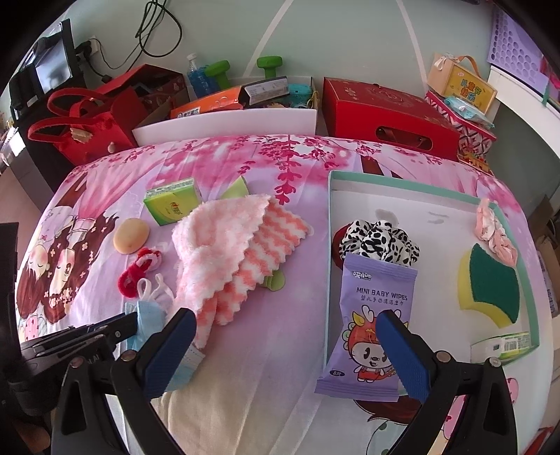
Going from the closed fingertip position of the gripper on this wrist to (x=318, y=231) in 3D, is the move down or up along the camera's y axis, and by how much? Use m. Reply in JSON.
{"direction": "up", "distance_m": 0.053}

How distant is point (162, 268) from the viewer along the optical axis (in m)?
0.206

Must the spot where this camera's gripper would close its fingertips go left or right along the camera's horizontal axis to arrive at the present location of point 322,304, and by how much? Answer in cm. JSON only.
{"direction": "right", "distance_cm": 3.3}

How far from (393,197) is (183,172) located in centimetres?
30.3

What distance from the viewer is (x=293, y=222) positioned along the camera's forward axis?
0.226 meters

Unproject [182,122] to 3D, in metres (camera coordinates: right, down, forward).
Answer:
(-0.205, -0.252, 0.346)

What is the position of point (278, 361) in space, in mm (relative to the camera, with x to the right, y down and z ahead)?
(-4, 93, 158)

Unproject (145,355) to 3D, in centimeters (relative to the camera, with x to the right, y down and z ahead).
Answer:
(-5.5, 4.2, 6.4)

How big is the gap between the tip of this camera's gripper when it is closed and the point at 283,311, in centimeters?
5.6

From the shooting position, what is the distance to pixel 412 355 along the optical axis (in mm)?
66

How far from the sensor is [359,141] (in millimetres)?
333

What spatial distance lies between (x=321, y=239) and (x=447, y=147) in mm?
454

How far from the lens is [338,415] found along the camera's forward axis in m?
0.131

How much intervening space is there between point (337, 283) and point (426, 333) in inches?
4.06

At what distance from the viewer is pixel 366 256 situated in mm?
155

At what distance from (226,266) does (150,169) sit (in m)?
0.270

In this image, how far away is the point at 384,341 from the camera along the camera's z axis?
9.2cm

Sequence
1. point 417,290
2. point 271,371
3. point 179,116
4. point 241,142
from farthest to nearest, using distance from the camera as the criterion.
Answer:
point 179,116 → point 241,142 → point 417,290 → point 271,371

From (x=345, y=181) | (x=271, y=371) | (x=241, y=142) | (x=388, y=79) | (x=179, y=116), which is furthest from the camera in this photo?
(x=388, y=79)

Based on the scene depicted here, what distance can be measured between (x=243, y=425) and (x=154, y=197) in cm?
24.0

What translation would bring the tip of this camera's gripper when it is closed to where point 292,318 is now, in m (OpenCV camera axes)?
(0.007, 0.025, 0.049)

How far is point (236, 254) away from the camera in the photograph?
0.179 m

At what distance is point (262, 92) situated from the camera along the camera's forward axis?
1.123 ft

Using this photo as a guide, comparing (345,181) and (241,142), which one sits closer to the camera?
(345,181)

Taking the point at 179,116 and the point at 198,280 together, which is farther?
the point at 179,116

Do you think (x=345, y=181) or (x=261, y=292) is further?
(x=345, y=181)

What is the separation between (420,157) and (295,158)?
239 millimetres
